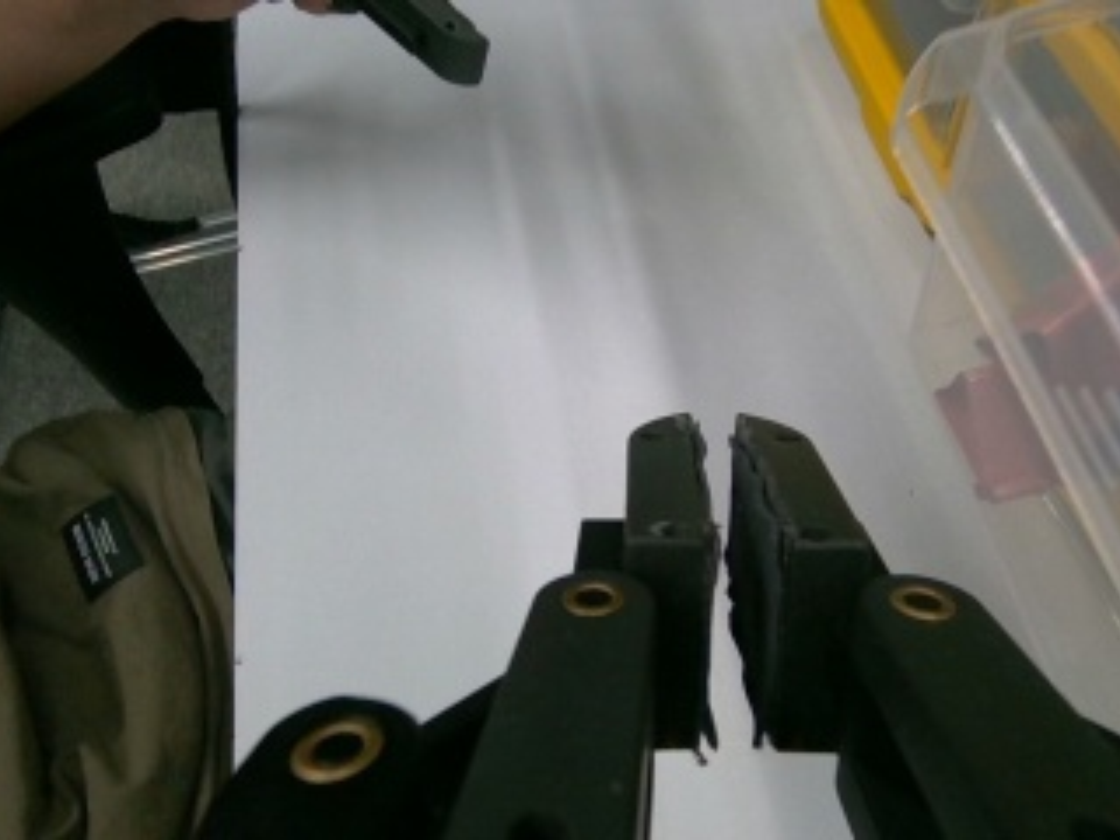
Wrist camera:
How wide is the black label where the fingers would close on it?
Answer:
Roughly 2.7 cm.
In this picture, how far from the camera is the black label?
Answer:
Roughly 36.5 cm.
